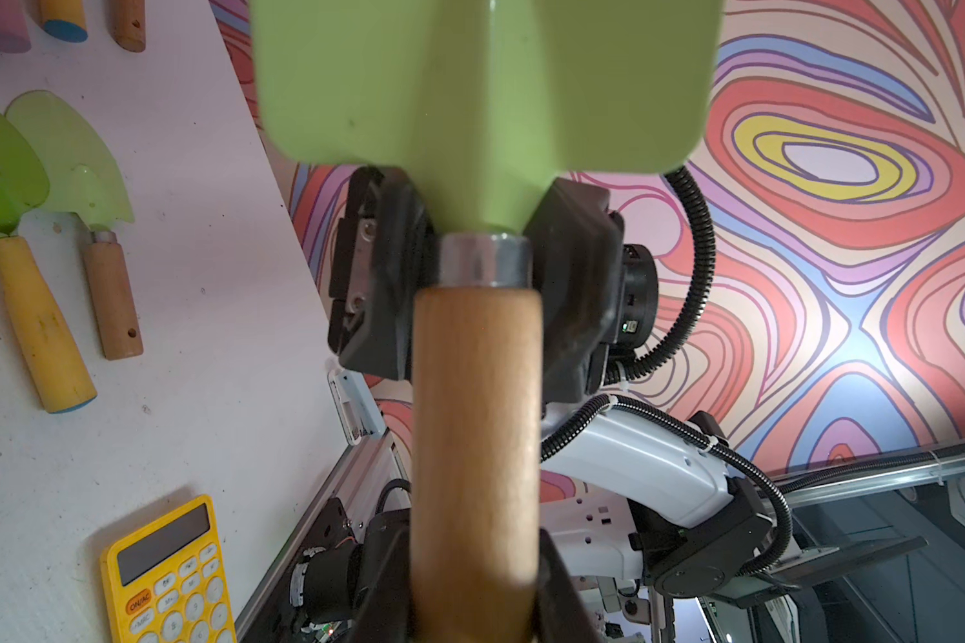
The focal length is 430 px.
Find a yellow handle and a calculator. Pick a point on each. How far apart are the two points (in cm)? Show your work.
Yellow handle: at (44, 335), depth ≈ 25.6 cm
Calculator: at (164, 580), depth ≈ 29.4 cm
Offset in the image plane ≈ 16.5 cm
Depth offset = 29.4 − 25.6 = 3.8 cm
Total distance = √(offset in the image plane² + depth offset²) = √(16.5² + 3.8²) = 16.9 cm
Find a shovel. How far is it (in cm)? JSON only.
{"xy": [82, 170], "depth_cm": 31.4}
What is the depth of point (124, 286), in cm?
31.5
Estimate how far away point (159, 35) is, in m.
0.438
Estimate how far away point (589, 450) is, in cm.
30.6
